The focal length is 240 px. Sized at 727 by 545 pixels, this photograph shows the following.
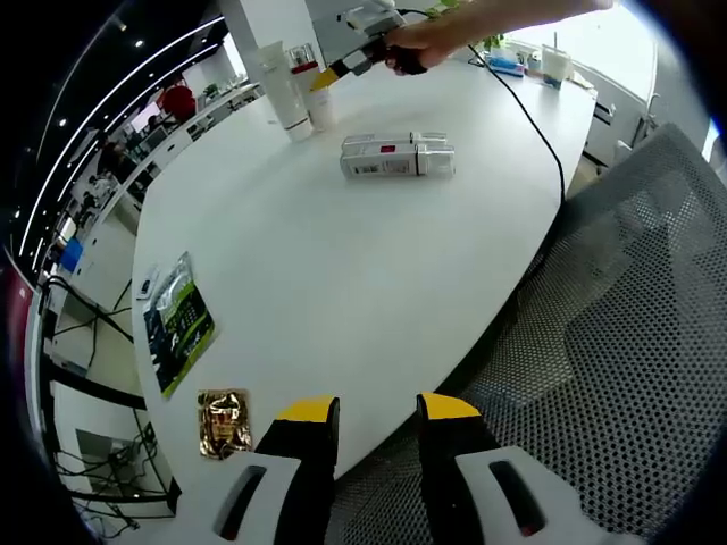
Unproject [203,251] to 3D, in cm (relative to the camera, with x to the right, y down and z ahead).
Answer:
(-21.5, -4.5, 24.5)

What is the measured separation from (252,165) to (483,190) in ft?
1.15

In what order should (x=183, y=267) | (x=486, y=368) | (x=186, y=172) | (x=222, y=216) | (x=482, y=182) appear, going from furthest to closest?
1. (x=186, y=172)
2. (x=222, y=216)
3. (x=183, y=267)
4. (x=482, y=182)
5. (x=486, y=368)

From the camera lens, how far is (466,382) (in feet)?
0.46

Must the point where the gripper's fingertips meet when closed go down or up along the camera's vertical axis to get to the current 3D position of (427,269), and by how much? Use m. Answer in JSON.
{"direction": "up", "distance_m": 0.064}

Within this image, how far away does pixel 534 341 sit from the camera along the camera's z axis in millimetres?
140

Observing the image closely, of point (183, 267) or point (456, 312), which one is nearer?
point (456, 312)

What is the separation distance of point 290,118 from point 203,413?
400 mm

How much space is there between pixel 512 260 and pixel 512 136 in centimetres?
23.6

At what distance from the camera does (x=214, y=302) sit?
0.20 metres

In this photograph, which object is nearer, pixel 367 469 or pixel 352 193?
pixel 367 469

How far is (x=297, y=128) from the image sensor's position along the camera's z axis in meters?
0.31

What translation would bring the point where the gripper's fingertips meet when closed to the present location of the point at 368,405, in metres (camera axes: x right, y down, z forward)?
(-0.001, 0.025, 0.016)

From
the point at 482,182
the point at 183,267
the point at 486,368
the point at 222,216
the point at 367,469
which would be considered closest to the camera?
the point at 367,469

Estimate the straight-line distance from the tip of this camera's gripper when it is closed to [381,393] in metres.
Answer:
0.03

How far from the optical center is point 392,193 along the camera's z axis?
0.23 m

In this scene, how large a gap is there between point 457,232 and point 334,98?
0.51m

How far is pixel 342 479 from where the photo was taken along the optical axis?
0.12m

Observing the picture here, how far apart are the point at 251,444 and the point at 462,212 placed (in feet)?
0.86

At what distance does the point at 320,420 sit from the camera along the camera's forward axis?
8.3cm

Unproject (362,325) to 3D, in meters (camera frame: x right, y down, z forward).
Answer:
(-0.008, 0.027, 0.167)

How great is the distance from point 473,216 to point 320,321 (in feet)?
0.52

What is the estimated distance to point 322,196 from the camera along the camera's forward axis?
9.53 inches

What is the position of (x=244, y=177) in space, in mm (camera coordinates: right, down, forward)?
(-205, -173, 310)

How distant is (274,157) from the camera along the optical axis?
32.1 cm

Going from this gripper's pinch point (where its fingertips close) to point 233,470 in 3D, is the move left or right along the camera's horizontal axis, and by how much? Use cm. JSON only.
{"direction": "left", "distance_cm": 4.0}

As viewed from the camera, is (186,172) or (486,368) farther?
(186,172)
